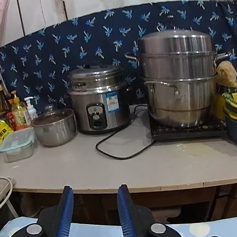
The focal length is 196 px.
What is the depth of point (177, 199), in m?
0.621
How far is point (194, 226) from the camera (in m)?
0.369
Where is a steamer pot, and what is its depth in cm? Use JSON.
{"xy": [178, 80], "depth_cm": 53.5}
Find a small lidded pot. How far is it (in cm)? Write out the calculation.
Location: (54, 126)
Edge pixels: (35, 134), (74, 117)
Apparent size = √((74 − 35)² + (134 − 117)²) = 43 px
Physical size ≈ 17.7 cm
Depth = focal length × physical size ÷ apparent size = 196 × 17.7 ÷ 43 = 80.7 cm
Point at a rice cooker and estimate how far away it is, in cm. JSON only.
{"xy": [98, 103], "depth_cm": 73.0}
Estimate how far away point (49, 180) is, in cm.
59.3
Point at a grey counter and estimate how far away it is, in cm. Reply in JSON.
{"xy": [156, 166], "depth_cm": 55.4}
